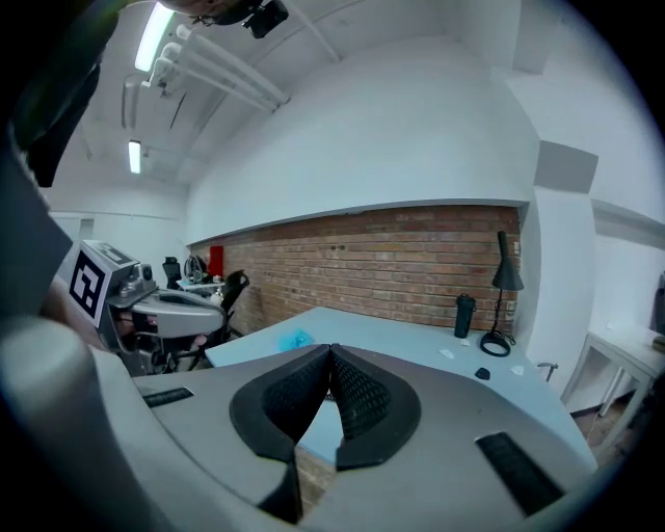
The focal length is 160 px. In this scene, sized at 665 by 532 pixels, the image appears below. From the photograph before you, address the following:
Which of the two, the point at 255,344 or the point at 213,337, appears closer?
the point at 255,344

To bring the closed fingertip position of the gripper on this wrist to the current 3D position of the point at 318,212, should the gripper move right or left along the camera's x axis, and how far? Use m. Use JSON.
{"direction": "left", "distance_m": 0.089}

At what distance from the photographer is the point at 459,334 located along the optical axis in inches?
23.60

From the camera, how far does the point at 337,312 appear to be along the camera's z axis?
1.034 meters

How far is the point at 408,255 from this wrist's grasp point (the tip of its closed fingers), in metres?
0.848

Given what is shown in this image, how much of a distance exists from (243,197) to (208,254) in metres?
1.145

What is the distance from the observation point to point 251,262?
1.598m

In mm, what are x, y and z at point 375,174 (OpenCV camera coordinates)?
(227, -501, 765)

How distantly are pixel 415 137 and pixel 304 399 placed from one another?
1.044 metres

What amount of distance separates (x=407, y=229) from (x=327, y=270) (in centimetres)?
58.8

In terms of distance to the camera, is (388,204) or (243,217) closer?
(388,204)

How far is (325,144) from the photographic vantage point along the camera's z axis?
90.4cm

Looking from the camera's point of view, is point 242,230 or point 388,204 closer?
point 388,204

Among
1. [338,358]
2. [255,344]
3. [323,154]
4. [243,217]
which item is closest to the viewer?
[338,358]

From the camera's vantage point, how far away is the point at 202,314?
0.444 ft

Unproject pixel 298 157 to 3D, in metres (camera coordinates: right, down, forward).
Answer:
(-0.259, -0.815, 1.022)

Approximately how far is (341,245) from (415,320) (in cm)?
65.2

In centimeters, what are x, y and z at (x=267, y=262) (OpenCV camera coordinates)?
(-63.7, -4.1, 145.4)

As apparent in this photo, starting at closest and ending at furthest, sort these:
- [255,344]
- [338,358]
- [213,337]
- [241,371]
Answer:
[241,371]
[338,358]
[255,344]
[213,337]

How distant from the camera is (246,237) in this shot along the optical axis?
164.2 centimetres

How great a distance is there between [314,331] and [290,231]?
2.831 ft

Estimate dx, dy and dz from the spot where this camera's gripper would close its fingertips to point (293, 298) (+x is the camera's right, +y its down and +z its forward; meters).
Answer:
(-0.330, 0.218, 1.184)

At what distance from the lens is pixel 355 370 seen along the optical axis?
7.3cm

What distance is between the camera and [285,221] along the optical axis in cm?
117.8

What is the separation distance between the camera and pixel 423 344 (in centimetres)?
59.6

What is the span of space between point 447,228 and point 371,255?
1.493ft

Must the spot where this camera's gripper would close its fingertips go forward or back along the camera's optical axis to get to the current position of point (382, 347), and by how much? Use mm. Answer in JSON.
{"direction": "forward", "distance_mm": 494}
